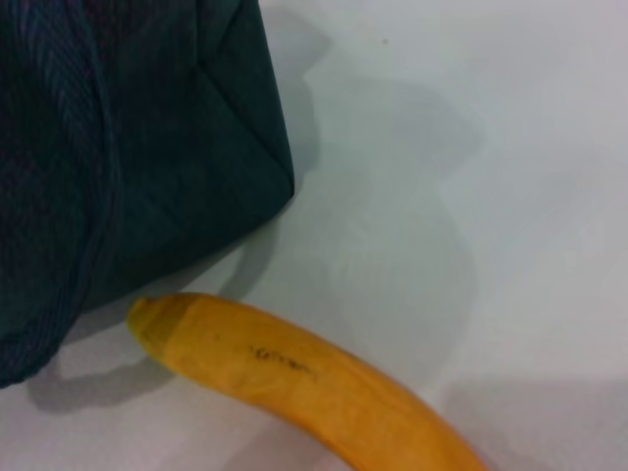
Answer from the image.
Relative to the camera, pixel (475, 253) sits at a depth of 25 centimeters.
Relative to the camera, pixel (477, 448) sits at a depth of 21 centimeters.
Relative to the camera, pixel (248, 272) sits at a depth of 26 centimeters.
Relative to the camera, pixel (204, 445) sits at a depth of 21 centimeters.
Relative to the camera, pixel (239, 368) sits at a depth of 21 centimeters.
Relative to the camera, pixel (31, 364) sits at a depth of 17 centimeters.
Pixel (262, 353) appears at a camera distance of 21 centimeters.
